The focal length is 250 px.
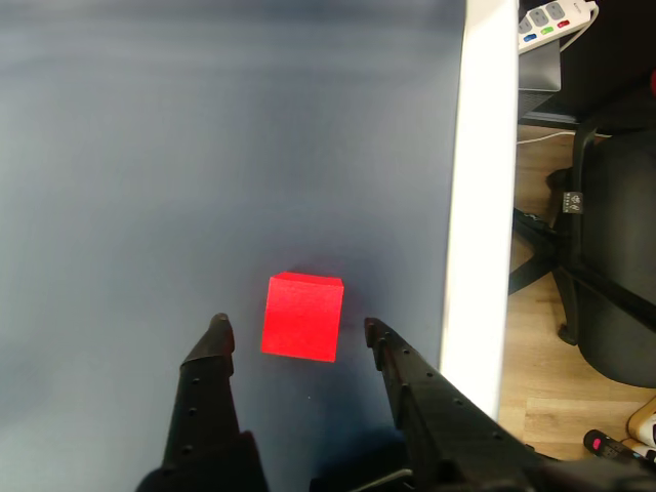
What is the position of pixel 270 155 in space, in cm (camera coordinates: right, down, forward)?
(-3.7, -6.5, 18.2)

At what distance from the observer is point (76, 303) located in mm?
182

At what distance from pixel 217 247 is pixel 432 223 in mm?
154

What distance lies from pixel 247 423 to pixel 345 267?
13.0 cm

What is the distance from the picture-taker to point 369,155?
0.182m

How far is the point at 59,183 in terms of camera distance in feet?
0.603

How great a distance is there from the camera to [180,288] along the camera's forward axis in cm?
18.1

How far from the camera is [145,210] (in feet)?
0.598

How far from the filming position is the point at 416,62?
18.3 centimetres

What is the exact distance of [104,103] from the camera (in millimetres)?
185

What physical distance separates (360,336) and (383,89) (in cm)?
17.9

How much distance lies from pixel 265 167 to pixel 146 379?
174 millimetres

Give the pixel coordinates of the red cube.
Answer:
[302, 318]

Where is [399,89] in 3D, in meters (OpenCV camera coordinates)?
(0.057, -0.113, 0.183)

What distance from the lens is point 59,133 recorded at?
185 mm
